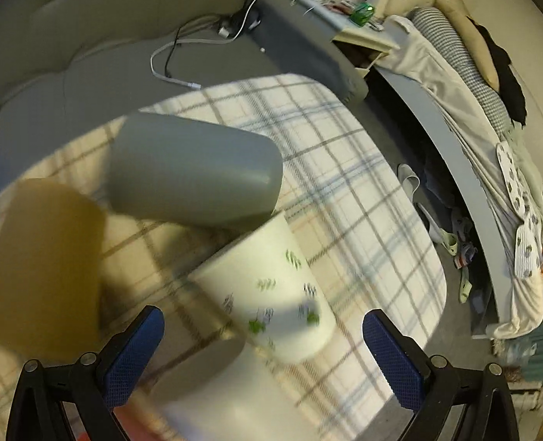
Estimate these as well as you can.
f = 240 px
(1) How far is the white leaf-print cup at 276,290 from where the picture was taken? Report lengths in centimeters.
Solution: About 11.8 centimeters.
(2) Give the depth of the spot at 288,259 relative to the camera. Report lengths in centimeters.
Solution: That's 12.5 centimeters.
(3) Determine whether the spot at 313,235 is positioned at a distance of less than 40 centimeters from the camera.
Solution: Yes
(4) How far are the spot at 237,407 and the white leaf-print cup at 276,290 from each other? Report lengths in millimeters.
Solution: Looks like 63 millimeters.
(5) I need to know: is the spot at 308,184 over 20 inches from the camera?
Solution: No
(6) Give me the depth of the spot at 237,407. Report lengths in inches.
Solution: 3.3 inches, roughly.
